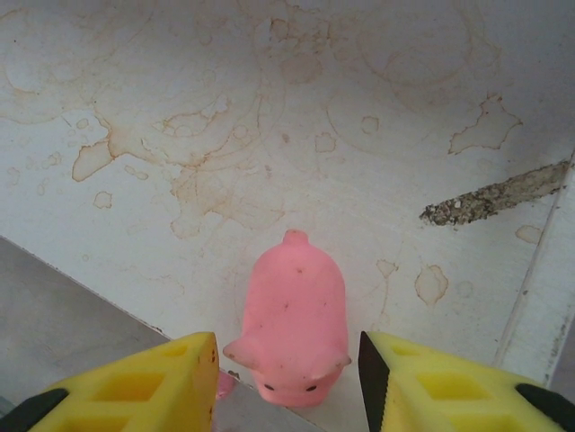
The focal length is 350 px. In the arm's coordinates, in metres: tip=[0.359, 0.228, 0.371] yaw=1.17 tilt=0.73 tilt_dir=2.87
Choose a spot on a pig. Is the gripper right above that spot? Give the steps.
Pig: pixel (292, 328)
Spot straight below the gripper: (289, 350)
Error right in the image: about 0.001 m
Error up in the image: about 0.006 m
Image right, in the arm's axes = (cos(yaw), sin(yaw)) = (cos(1.17), sin(1.17)) = (0.390, 0.921)
Image up, in the arm's axes = (-sin(yaw), cos(yaw)) = (-0.921, 0.390)
Move = error right * image right + error up * image up = 0.001 * (0.390, 0.921) + 0.006 * (-0.921, 0.390) = (-0.005, 0.003) m
Goal = tip + move = (0.359, 0.228) + (-0.005, 0.003) = (0.354, 0.231) m
Distance to move = sqrt((-0.005)^2 + 0.003^2) = 0.006 m
Lined up (within 0.02 m)? 0.006 < 0.02, so yes
